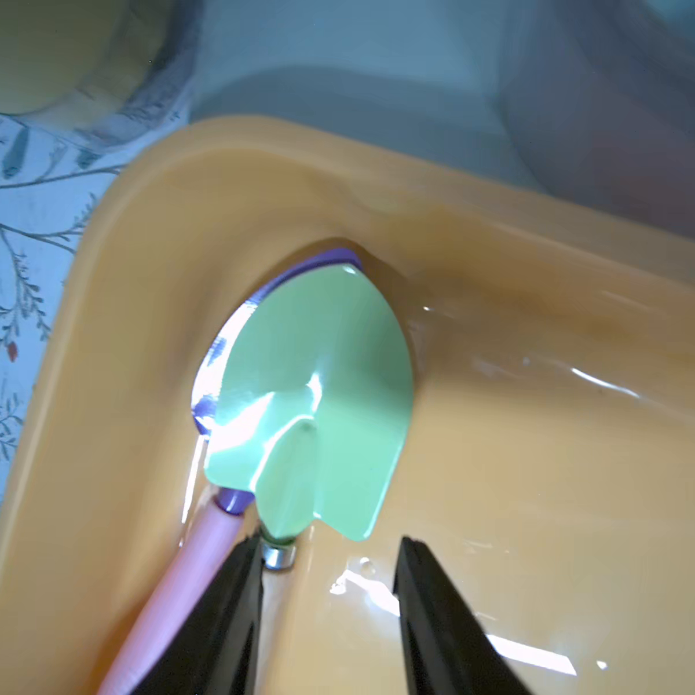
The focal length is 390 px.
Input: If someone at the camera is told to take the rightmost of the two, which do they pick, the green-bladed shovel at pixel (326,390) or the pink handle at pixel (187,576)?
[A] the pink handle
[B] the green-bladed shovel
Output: B
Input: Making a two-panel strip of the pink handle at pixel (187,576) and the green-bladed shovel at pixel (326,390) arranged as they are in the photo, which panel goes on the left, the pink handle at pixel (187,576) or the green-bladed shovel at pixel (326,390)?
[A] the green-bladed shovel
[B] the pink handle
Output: B
